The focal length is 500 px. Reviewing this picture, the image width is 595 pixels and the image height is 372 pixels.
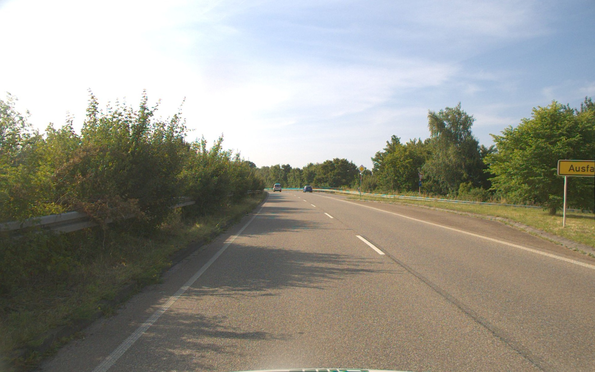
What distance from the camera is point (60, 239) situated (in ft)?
23.6

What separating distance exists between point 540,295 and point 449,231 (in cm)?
914

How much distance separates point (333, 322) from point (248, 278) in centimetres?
274

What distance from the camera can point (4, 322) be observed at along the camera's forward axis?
461cm

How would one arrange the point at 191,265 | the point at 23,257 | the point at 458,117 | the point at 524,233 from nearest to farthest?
the point at 23,257, the point at 191,265, the point at 524,233, the point at 458,117

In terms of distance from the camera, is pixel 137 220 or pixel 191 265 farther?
pixel 137 220

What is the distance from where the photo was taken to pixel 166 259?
856cm

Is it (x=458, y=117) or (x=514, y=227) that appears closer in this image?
(x=514, y=227)

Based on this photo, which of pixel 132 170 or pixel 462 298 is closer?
pixel 462 298

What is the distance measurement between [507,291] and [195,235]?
25.0 ft

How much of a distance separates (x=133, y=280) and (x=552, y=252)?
29.7 feet

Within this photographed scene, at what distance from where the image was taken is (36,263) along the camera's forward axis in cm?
659

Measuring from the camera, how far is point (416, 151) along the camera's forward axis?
66.6 meters

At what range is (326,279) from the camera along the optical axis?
8.10 m

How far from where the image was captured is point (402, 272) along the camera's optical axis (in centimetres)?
878

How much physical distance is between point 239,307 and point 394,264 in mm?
4135

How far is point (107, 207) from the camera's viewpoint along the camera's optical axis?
810 cm

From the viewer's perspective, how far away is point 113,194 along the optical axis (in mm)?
8924

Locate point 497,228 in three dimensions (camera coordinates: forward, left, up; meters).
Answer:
(17.34, -6.76, -1.52)

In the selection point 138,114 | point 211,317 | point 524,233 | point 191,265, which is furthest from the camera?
point 524,233

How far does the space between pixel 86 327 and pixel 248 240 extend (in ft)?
26.9

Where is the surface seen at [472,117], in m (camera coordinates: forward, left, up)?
(56.67, -19.24, 7.12)

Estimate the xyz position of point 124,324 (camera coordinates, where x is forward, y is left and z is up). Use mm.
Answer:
(5456, 1936, -1470)
